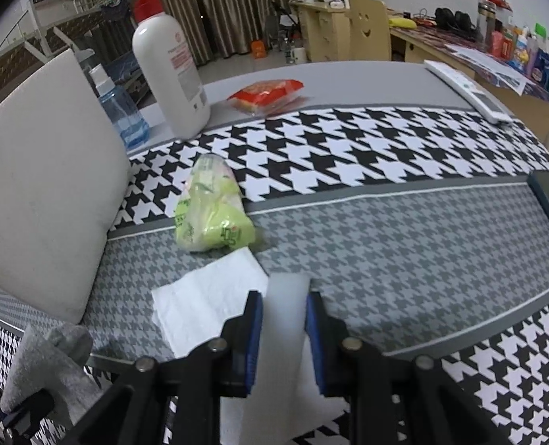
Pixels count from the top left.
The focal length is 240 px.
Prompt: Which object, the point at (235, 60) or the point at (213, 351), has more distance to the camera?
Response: the point at (235, 60)

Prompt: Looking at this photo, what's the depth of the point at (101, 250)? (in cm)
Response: 17.5 cm

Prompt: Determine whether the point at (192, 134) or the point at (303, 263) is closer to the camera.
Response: the point at (303, 263)

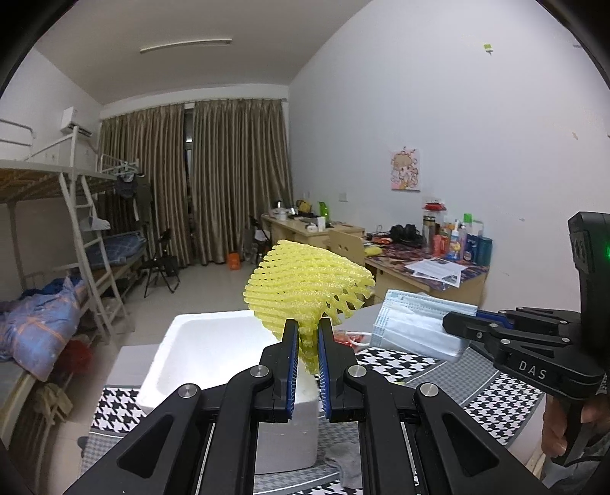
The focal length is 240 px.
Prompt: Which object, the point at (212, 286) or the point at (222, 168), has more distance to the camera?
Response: the point at (222, 168)

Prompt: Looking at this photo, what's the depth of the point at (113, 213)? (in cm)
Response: 276.5 cm

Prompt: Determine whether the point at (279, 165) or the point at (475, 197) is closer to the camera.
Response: the point at (475, 197)

